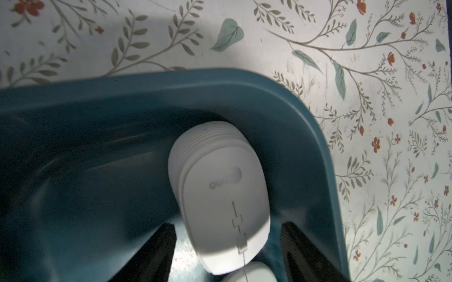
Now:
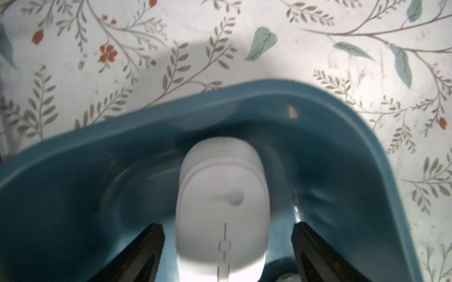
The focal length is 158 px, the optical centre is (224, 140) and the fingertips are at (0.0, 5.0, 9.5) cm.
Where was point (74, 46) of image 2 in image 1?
out of view
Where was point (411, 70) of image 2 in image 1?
[345, 85]
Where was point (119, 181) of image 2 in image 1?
[43, 173]
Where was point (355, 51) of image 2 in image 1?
[308, 61]
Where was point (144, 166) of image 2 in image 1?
[83, 153]
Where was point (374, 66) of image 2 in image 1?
[321, 77]
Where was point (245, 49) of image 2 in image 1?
[212, 38]
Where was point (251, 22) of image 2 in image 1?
[219, 11]
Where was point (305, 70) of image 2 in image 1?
[267, 70]
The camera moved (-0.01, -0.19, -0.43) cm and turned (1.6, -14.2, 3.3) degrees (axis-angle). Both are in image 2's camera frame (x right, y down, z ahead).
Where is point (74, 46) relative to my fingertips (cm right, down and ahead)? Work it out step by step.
Match in image 1: out of view, so can't triangulate
Depth by eye ≈ 11.4 cm
Right of the camera ≈ -10.9 cm
Down from the camera ≈ -6.4 cm
Offset = (right, down, depth) − fingertips = (-10.9, -6.4, 11.4) − (0.0, 5.0, 9.5) = (-10.9, -11.4, 1.9) cm
Between the fingers? no
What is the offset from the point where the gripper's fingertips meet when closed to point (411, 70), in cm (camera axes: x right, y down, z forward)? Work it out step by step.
Match in image 1: (345, 85)
Lens distortion: small
Without the rotation = (345, 85) rotated by (-1.6, 14.2, -3.3) degrees = (417, 66)
Shift in x = 417 − 411 = 6 px, too small to triangulate
Depth by eye ≈ 13.8 cm
Right of the camera ≈ 16.3 cm
Down from the camera ≈ -5.8 cm
Offset = (right, down, depth) − fingertips = (16.3, -5.8, 13.8) − (0.0, 5.0, 9.5) = (16.3, -10.8, 4.3) cm
Between the fingers? no
